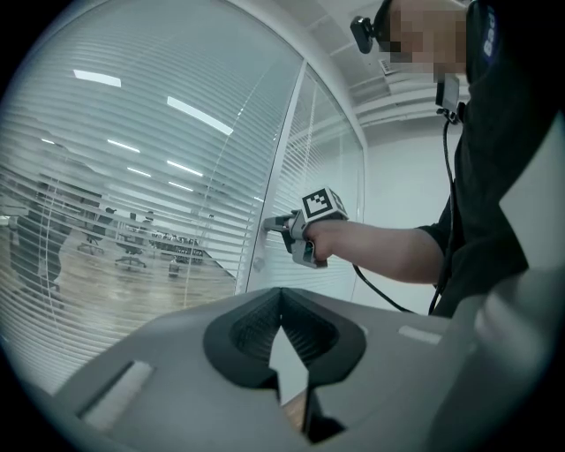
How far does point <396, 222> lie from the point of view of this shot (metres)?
about 0.901 metres
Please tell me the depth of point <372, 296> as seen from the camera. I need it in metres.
about 0.834 metres
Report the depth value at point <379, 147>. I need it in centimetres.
about 118.4 centimetres
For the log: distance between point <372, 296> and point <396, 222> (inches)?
about 24.4 inches
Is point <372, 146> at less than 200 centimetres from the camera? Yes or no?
yes
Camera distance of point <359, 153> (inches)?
about 42.9 inches
